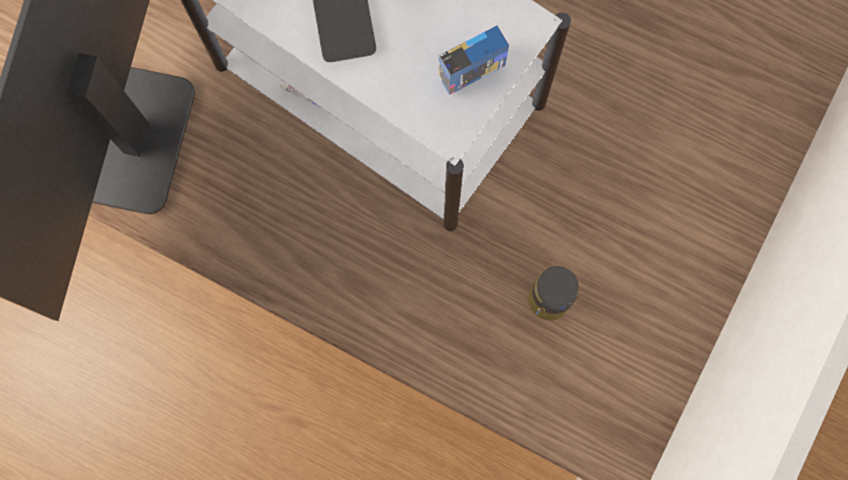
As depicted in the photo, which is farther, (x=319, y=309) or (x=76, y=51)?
(x=319, y=309)

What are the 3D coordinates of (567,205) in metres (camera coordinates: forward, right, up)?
(1.669, 0.215, 0.052)

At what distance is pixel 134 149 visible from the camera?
1646mm

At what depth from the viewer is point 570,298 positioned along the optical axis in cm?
151.3

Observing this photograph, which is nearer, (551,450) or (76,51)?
(76,51)

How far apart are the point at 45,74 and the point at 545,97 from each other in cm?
70.4

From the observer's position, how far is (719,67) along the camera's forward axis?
1.714 meters

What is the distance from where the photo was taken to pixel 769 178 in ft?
5.497

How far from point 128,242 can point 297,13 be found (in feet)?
4.159

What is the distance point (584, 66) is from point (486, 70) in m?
0.400

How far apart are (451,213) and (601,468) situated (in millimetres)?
423

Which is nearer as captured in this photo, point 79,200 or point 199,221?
point 79,200

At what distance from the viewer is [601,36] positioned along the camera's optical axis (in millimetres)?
1726

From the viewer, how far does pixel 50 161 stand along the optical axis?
1.413 meters

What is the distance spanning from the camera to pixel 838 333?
3.435ft

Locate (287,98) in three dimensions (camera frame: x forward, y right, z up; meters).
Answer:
(1.701, -0.209, 0.216)

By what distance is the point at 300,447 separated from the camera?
2.422m
